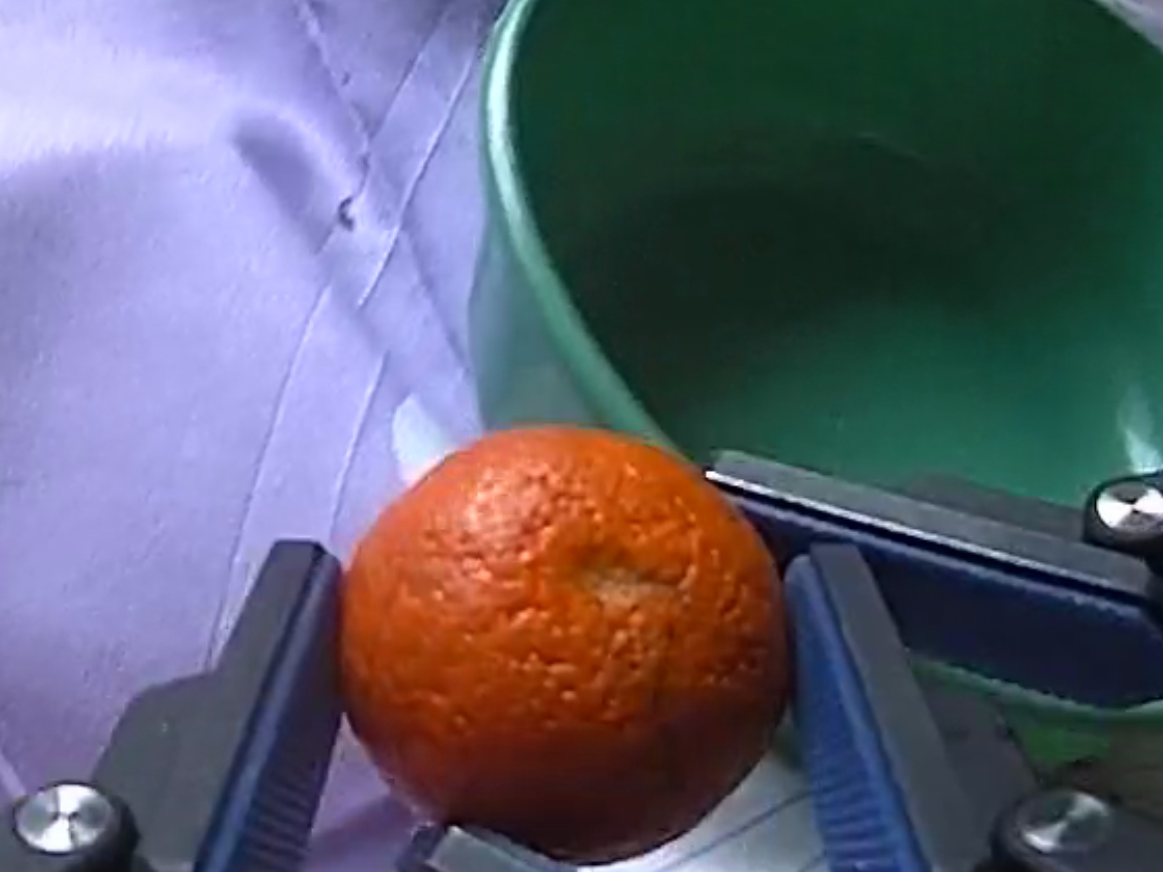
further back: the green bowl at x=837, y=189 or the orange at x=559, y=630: the green bowl
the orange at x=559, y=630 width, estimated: 40 millimeters
